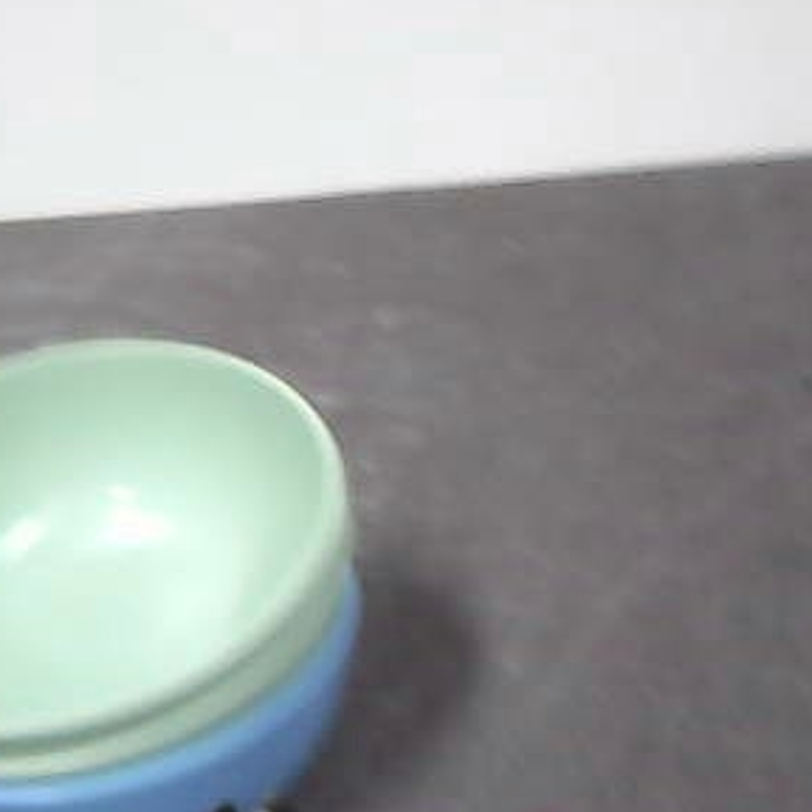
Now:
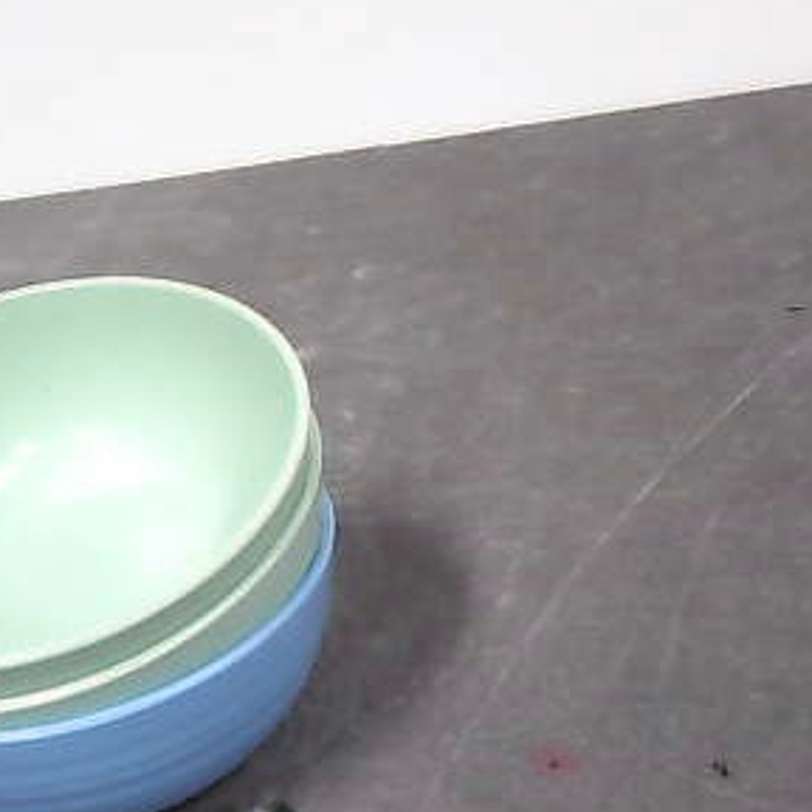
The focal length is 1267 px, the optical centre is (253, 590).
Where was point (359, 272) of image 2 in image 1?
[385, 318]
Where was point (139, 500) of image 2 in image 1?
[161, 550]
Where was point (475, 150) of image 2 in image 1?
[501, 199]
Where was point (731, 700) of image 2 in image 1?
[730, 783]
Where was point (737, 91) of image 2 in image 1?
[762, 154]
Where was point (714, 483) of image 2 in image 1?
[722, 560]
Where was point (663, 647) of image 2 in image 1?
[666, 724]
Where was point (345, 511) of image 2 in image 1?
[360, 565]
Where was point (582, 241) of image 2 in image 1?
[603, 300]
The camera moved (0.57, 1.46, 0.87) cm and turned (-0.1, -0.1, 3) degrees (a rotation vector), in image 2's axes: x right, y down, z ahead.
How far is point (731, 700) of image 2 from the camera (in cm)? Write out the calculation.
Match in image 1: (730, 783)
Lens distortion: small
Corrected for the turn = (730, 783) rotated by (0.1, 0.1, -3) degrees = (742, 756)
Shift in y = 756 − 700 = 56 px
Pixels from centre = 756 − 590 = 166 px
Depth = (focal length × move down − pixels from centre × move ahead) / shift = (1267 × 1.46 − 166 × 0.87) / 56 = (1849.82 − 144.42) / 56 = 1705.4 / 56 = 30.5 cm
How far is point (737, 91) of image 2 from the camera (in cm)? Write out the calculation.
Match in image 1: (762, 154)
Lens distortion: small
Corrected for the turn = (762, 154) rotated by (0.1, 0.1, -3) degrees = (741, 125)
Shift in y = 125 − 91 = 34 px
Pixels from centre = 125 − 590 = -465 px
Depth = (focal length × move down − pixels from centre × move ahead) / shift = (1267 × 1.46 − (-465) × 0.87) / 34 = (1849.82 − (-404.55)) / 34 = 2254.37 / 34 = 66.3 cm
